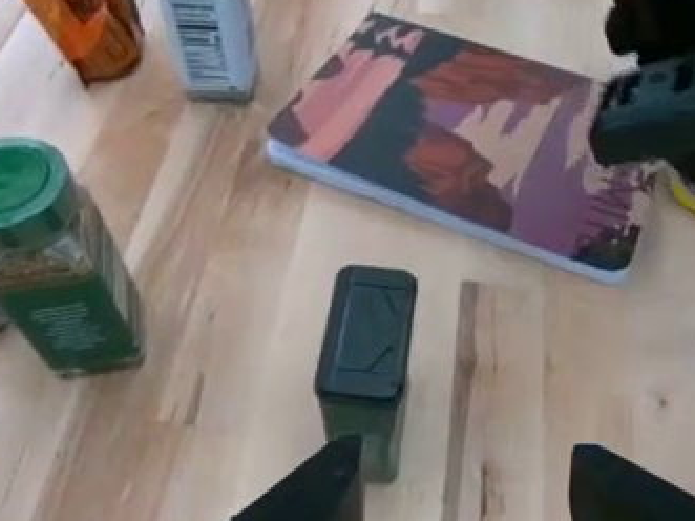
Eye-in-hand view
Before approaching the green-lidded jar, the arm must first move 5.9 inches to the left and 0.1 inches up.
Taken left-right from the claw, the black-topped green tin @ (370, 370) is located 1.0 inches to the left.
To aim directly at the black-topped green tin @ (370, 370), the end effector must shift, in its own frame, down.
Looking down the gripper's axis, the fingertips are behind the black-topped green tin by 4.9 inches.
